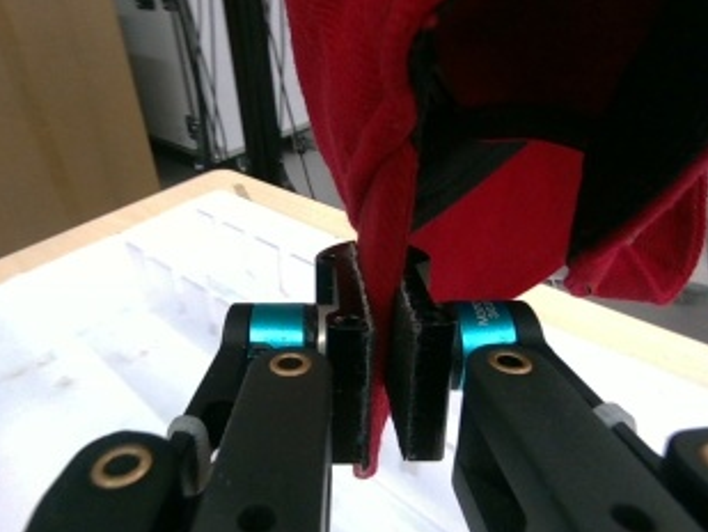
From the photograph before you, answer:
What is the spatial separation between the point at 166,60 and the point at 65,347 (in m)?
2.06

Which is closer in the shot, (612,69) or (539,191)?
(612,69)

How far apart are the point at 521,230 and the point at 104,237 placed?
49.1cm

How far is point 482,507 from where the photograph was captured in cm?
7.0

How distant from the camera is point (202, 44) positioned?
5.143 ft

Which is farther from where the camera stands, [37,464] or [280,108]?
[280,108]

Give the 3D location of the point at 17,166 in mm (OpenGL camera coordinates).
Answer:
(-1120, 332, -1563)

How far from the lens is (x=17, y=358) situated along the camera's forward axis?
0.36m

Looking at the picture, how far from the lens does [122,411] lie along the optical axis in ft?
1.03

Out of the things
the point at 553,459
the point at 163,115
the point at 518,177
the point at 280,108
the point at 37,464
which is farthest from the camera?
the point at 163,115

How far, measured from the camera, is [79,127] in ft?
5.47

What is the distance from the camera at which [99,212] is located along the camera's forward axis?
1.82 meters

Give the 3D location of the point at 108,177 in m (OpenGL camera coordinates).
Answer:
(-0.925, 0.333, -1.806)

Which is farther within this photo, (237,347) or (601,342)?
(601,342)

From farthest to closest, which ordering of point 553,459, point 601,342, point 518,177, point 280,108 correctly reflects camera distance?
point 280,108
point 601,342
point 518,177
point 553,459

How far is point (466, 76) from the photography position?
0.445 ft

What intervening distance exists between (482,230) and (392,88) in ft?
0.37

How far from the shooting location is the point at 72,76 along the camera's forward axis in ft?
5.28

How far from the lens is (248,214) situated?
1.774 feet

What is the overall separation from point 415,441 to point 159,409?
27.2 centimetres

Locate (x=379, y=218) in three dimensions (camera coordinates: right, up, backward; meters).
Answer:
(0.004, 0.008, -0.087)

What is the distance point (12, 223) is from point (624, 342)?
6.071 ft

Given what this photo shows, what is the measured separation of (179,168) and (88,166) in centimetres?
55.0
